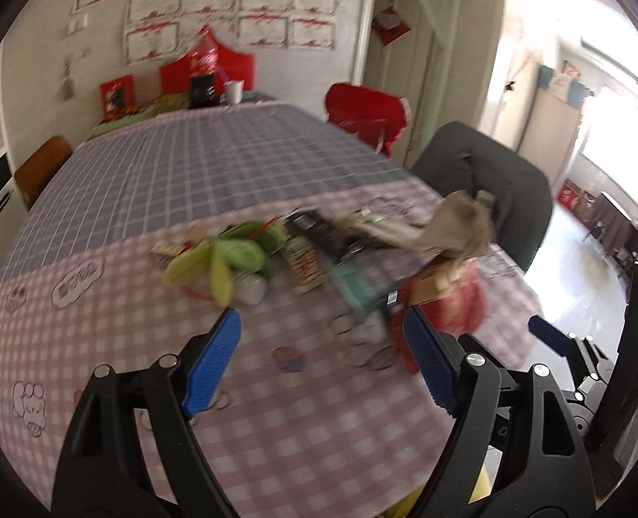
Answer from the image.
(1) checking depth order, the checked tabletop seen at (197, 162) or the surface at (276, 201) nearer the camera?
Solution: The surface at (276, 201)
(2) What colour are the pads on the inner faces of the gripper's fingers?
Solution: The pads are blue.
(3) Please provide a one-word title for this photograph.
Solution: Clutter
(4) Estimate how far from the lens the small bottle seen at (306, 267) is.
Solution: 10.0 in
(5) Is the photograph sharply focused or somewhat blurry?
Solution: The photograph is somewhat blurry.
